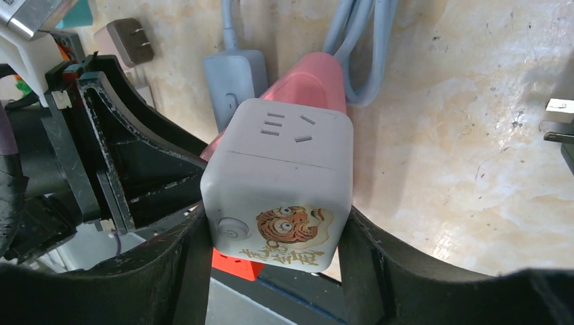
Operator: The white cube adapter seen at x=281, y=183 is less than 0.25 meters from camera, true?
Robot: yes
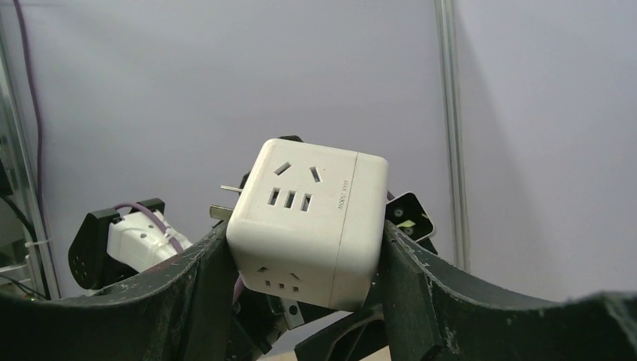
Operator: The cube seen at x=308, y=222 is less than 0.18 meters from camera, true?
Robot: yes
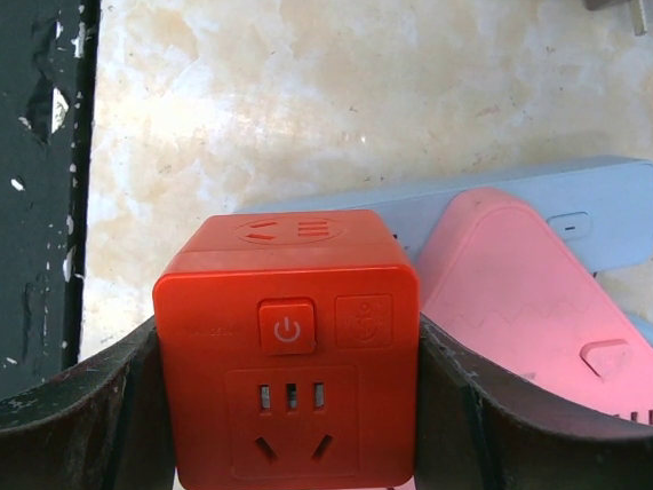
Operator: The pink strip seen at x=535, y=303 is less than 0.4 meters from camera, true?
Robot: yes
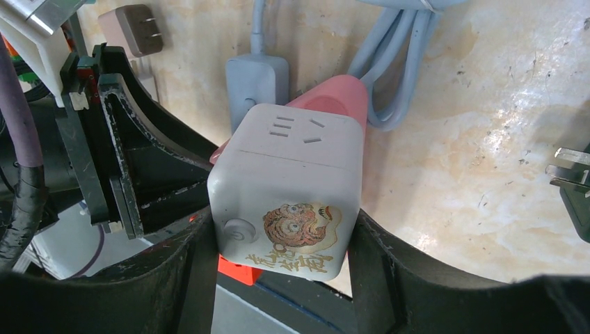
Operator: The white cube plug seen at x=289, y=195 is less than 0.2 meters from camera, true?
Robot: yes
